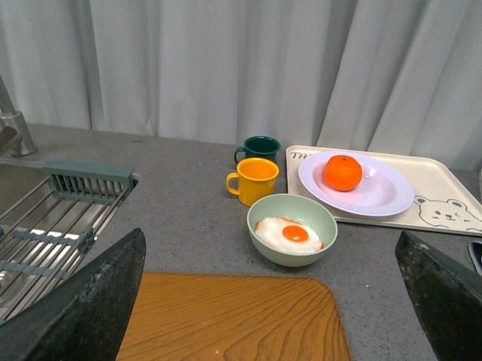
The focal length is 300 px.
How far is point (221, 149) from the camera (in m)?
0.744
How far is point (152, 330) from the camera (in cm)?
33.7
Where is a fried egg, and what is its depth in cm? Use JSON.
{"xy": [288, 236], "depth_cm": 45.9}
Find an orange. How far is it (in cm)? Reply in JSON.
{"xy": [342, 172], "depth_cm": 57.6}
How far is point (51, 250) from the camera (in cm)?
51.7
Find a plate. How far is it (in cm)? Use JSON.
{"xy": [384, 193], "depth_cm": 60.8}
